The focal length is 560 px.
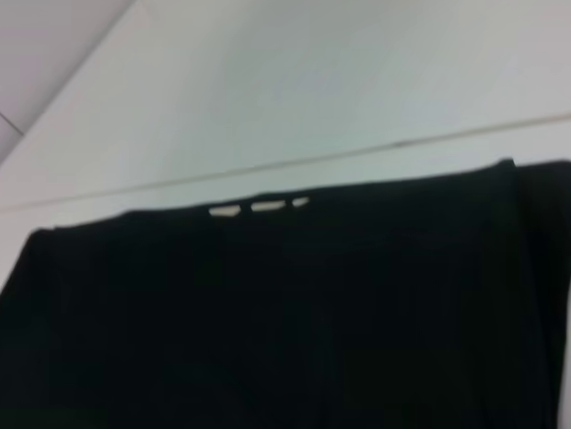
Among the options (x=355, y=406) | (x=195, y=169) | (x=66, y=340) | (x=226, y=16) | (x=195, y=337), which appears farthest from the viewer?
(x=226, y=16)

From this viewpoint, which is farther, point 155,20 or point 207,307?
point 155,20

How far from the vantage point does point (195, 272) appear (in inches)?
17.56

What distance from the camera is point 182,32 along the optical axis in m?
0.863

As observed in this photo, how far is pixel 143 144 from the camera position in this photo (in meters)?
0.667

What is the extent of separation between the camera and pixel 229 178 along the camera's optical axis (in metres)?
0.517

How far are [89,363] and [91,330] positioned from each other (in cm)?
3.6

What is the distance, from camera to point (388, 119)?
0.453 m

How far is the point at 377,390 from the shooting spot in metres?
0.294

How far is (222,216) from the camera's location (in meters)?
0.481

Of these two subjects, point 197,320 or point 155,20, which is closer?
point 197,320

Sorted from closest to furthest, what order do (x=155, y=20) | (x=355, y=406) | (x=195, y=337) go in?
(x=355, y=406) → (x=195, y=337) → (x=155, y=20)

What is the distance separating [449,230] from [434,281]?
3.8 cm

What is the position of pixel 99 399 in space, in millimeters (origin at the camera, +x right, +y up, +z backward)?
(-133, -132, -403)

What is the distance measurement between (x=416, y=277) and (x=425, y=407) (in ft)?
0.262

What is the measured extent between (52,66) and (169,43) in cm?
27.2

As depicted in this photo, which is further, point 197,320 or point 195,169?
point 195,169

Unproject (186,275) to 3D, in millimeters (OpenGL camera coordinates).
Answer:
(-80, -49, -450)

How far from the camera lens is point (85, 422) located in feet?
1.294

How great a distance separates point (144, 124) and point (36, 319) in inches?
11.28

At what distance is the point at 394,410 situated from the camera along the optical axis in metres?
0.282

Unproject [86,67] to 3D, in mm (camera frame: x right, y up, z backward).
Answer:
(-355, 261, -1007)

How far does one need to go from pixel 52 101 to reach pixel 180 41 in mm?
298
